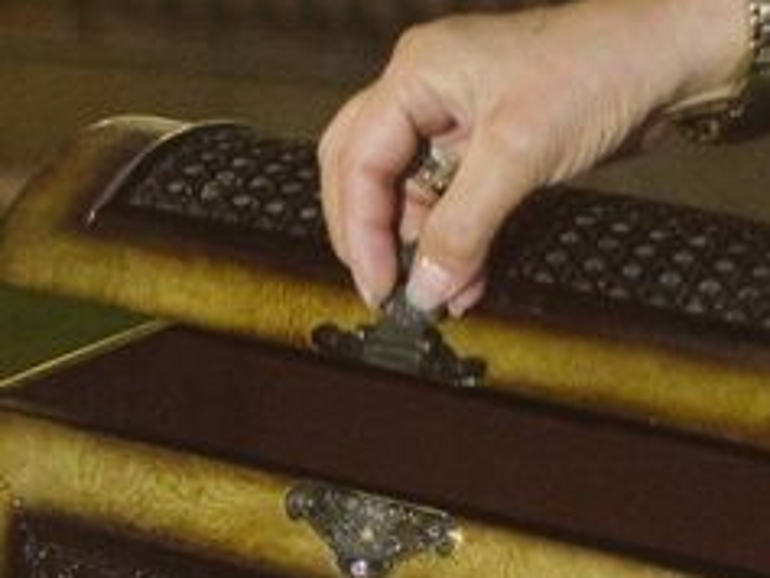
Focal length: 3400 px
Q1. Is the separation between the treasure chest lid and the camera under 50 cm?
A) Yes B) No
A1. B)

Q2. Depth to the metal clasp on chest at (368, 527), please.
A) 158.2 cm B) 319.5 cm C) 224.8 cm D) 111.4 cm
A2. D)

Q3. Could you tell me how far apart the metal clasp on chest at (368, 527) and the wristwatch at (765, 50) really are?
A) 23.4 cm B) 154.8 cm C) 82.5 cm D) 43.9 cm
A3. A)

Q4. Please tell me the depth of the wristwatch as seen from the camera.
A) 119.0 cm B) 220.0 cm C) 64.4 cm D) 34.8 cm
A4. A)

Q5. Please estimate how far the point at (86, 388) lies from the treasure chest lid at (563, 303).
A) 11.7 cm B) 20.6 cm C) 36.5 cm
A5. B)

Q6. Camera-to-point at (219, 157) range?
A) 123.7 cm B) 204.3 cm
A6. A)

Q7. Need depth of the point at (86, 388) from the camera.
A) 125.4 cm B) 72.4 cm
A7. A)

